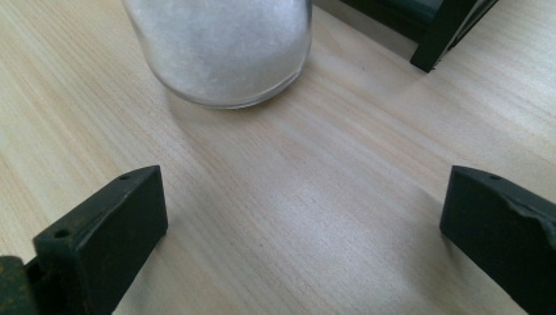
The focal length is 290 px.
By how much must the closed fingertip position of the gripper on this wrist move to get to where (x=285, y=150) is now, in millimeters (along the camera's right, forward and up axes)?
(-5, 31, 12)

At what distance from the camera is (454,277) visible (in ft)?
0.386

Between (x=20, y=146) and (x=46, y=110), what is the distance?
2.2 cm

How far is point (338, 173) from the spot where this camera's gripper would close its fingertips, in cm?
3.3

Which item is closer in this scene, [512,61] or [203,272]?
[203,272]

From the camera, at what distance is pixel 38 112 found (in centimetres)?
15.4

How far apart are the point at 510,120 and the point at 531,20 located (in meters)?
0.084

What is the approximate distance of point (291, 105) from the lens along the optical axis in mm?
154

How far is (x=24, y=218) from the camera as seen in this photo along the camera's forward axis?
13.1cm

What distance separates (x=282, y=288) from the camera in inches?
4.59

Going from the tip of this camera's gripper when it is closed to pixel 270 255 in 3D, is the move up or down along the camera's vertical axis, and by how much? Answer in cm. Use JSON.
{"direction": "down", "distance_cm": 3.3}

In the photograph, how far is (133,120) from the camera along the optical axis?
0.498 ft

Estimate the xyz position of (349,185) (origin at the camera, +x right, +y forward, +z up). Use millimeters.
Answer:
(34, 135, -13)

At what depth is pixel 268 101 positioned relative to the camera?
0.509 feet

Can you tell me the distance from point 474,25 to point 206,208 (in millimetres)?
194

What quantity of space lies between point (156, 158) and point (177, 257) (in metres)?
0.051

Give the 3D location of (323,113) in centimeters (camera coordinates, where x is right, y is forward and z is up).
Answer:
(2.5, 15.2, 2.4)

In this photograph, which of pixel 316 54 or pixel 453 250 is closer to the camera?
pixel 453 250

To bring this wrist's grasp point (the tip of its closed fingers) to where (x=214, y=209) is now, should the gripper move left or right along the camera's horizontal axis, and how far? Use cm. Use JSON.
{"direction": "left", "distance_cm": 3.8}

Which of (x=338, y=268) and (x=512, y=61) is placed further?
(x=512, y=61)

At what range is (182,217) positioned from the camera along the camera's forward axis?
13.0cm

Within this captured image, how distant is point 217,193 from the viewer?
13.4cm

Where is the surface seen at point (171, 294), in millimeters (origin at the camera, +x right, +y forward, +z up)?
(-43, 115, -56)

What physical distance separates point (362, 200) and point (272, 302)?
60 millimetres

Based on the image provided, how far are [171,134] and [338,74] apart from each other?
0.099m
